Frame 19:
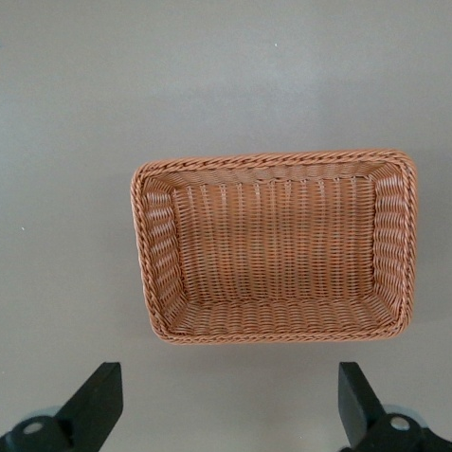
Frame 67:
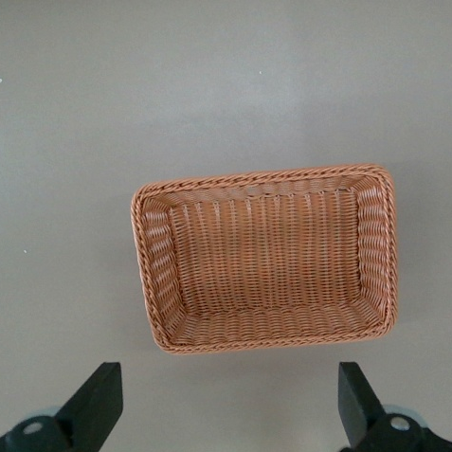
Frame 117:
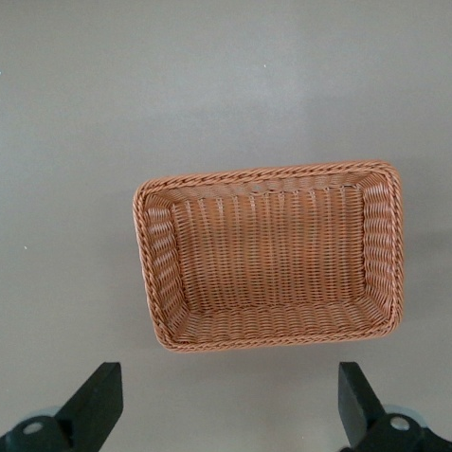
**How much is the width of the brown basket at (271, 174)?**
approx. 23.8 cm

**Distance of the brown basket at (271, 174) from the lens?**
approx. 45.9 cm

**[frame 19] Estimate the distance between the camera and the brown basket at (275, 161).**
approx. 42.9 cm

